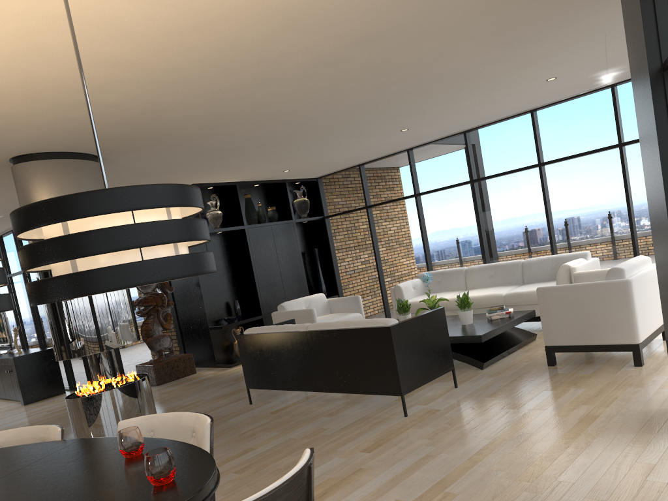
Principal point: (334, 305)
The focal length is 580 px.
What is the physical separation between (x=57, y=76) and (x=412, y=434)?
329 centimetres

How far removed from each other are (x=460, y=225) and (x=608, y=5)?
4.57m

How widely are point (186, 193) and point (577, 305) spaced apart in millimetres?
4311

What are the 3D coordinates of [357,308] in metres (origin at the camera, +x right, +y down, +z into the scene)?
(0.33, 0.04, 8.06)

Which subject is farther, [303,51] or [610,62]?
[610,62]

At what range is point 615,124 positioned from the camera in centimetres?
685

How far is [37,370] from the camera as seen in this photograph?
8.76 metres

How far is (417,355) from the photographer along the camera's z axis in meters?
4.80

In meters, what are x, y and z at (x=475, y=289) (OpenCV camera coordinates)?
(1.97, -0.23, 8.03)

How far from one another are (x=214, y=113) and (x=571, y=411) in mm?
3665

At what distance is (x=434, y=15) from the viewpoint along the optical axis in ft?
11.7

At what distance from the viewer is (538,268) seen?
24.4ft

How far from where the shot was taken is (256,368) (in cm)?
585

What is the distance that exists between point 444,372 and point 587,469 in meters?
2.01

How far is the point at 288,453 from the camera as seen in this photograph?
4.30 meters

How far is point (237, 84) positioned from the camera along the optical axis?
4.21m

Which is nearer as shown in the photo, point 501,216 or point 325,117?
point 325,117

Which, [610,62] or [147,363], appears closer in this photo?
[610,62]

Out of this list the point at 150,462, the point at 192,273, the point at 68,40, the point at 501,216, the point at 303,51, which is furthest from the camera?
the point at 501,216

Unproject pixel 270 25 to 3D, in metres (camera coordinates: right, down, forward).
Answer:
(-0.36, -1.59, 3.27)

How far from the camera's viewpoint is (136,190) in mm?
1501

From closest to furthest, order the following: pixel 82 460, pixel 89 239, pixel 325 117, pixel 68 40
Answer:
pixel 89 239
pixel 82 460
pixel 68 40
pixel 325 117

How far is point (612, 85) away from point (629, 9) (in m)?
3.87
